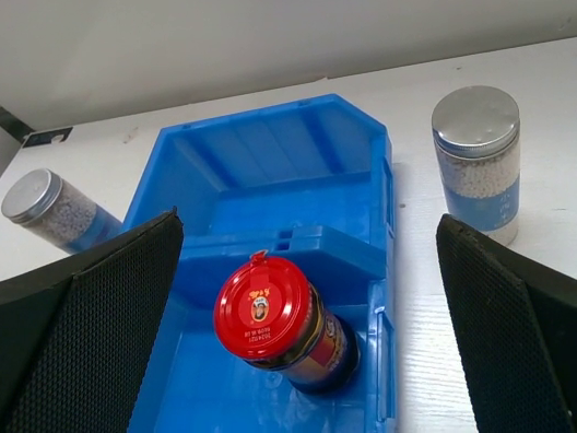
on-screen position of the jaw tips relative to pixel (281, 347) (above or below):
above
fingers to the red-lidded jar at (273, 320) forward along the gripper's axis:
1.4 centimeters
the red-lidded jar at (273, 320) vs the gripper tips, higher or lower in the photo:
lower
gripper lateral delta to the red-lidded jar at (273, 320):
2.5 centimeters to the left
